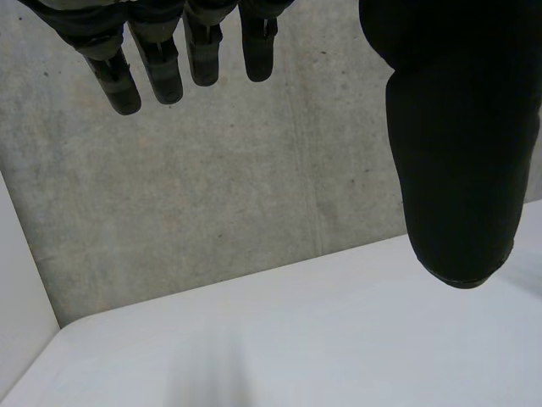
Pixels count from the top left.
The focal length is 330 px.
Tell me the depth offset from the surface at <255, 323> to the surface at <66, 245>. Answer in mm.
97 mm
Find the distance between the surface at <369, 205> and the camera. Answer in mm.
757 mm
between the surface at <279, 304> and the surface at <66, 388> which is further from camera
the surface at <279, 304>
